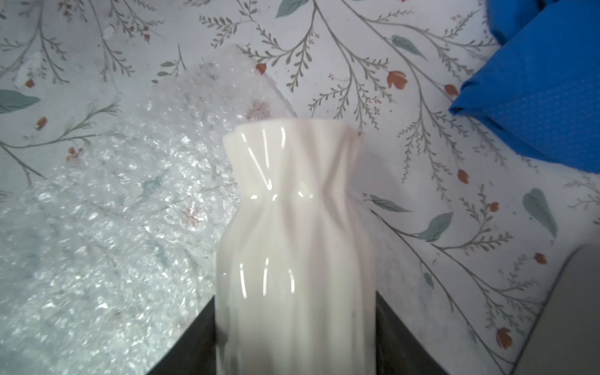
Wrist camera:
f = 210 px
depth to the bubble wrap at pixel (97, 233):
13.3 cm
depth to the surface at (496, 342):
13.2 cm
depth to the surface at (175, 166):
14.2 cm
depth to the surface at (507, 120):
14.0 cm
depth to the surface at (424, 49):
16.3 cm
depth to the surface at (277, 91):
15.3 cm
